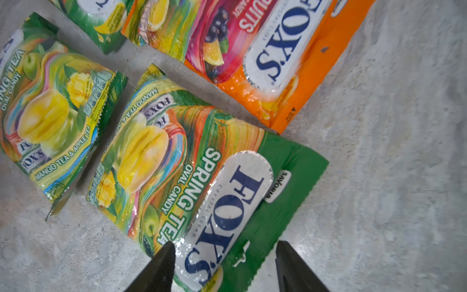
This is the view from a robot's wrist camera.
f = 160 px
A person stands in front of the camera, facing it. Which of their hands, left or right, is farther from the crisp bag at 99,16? left
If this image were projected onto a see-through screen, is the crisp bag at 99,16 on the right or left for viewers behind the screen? right
